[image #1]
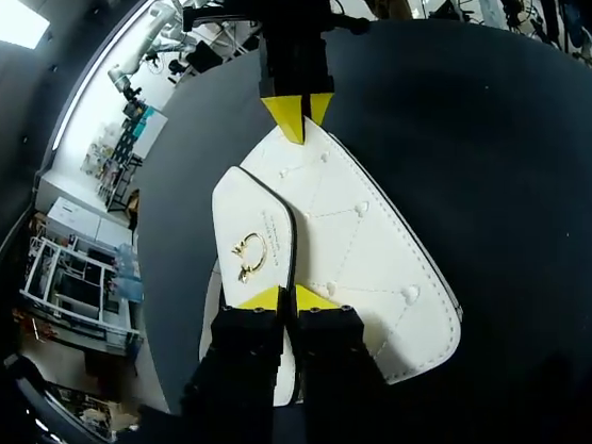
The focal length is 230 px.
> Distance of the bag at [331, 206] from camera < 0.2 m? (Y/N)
Y.
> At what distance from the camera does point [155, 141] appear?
1.134 m.
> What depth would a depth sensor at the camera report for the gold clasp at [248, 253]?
0.152 m.
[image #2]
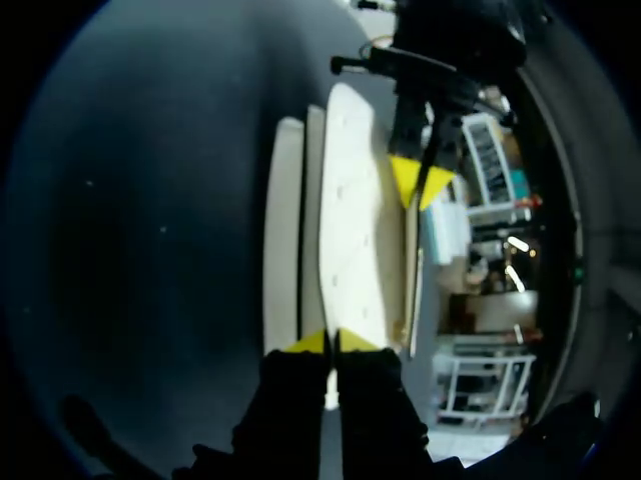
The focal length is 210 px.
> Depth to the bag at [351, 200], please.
0.124 m.
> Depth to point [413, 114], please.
0.124 m.
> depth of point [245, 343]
0.115 m.
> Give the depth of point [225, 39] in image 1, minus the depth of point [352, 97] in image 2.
3.417 m.
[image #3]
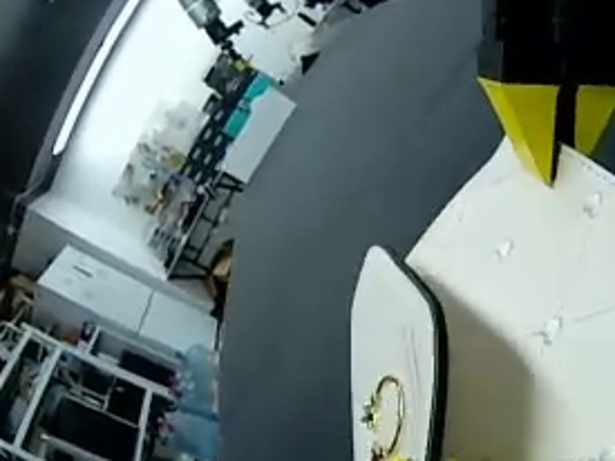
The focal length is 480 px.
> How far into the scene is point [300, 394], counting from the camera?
0.392 m.
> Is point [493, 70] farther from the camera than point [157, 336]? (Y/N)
N.
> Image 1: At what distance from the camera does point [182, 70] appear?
3.737 m.
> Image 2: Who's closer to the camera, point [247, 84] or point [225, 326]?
Point [225, 326].
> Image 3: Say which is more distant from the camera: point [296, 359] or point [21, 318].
Point [21, 318].
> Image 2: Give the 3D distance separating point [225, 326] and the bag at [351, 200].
0.105 m.
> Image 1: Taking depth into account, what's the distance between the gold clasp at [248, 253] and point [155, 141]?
1.386 m.
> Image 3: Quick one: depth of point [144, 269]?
5.212 m.
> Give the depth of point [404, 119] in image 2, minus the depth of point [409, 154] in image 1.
-0.035 m.
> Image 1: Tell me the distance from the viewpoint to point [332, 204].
0.128 m.
